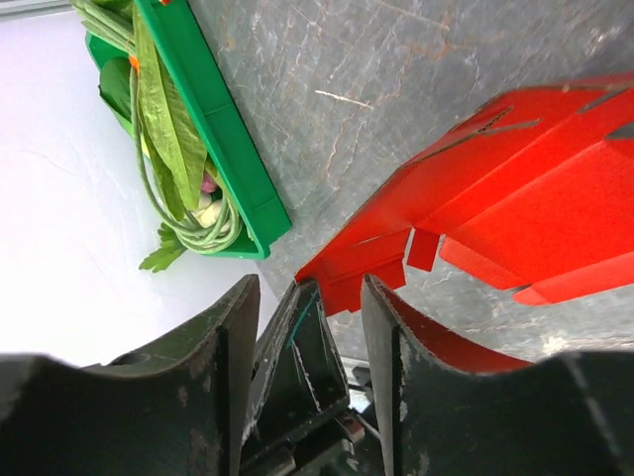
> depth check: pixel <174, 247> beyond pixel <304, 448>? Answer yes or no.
yes
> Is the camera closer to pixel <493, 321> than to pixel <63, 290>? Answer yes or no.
yes
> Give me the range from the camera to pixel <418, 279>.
15.3 inches
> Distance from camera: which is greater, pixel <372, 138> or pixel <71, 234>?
pixel <71, 234>
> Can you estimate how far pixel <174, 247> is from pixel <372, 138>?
17.3 inches
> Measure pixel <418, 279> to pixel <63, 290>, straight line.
20.7 inches
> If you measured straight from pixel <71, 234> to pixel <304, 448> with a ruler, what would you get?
21.2 inches
